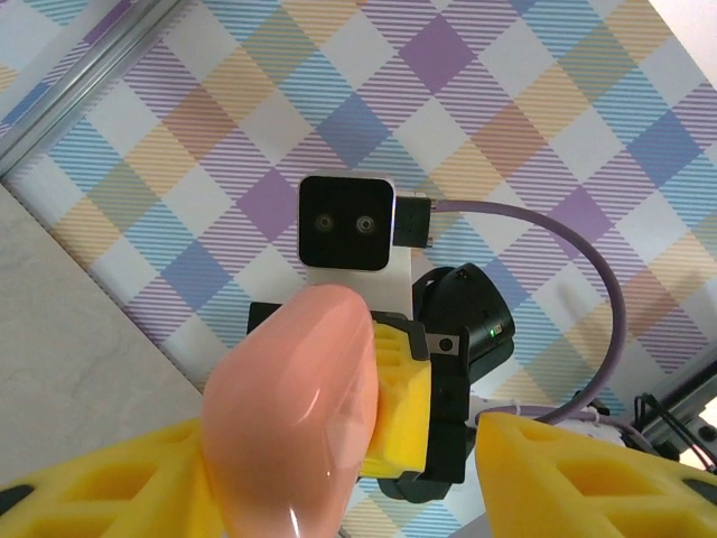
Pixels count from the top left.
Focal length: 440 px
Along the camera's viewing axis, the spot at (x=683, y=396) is 722 mm out.
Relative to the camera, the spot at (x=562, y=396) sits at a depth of 745 mm.
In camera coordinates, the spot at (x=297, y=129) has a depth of 706 mm.
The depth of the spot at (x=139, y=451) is 72 mm.
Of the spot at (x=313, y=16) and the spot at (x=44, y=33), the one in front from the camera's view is the spot at (x=44, y=33).
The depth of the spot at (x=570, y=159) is 700 mm.
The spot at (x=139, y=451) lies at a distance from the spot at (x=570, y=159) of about 766 mm.
